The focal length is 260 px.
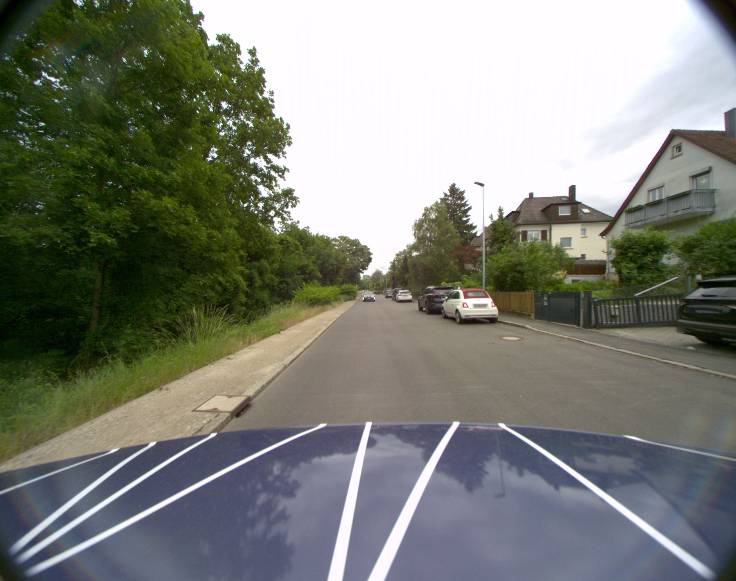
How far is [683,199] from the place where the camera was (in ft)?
45.6

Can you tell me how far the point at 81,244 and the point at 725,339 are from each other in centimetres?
1327

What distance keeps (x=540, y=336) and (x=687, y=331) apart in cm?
308

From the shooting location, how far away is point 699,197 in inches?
532

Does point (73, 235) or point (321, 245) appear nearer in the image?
point (73, 235)

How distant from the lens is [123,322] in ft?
25.9

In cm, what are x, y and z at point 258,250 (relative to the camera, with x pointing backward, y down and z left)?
(-2269, -376, 977)

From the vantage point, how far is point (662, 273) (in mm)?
10438

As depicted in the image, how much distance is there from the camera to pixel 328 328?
11214mm

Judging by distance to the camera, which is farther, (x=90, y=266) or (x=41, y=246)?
(x=90, y=266)

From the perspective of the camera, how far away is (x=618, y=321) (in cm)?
827

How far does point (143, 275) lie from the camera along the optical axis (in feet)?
24.0

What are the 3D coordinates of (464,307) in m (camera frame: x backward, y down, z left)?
(-10.65, 0.57, -3.92)

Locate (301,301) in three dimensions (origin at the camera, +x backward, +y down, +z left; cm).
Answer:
(-1753, 58, 460)

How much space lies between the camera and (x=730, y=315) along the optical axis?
16.3 feet

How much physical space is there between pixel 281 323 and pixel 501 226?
16.9 meters

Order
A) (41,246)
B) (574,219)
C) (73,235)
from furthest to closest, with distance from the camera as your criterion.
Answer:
(574,219) > (73,235) > (41,246)

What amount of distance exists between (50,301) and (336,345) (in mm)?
8009

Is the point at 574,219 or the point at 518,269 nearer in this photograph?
the point at 518,269

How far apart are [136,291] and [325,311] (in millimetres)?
11448

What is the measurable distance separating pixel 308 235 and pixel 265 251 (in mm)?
12737

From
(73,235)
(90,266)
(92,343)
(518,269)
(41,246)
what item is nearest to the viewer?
(41,246)

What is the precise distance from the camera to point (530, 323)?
10.8m
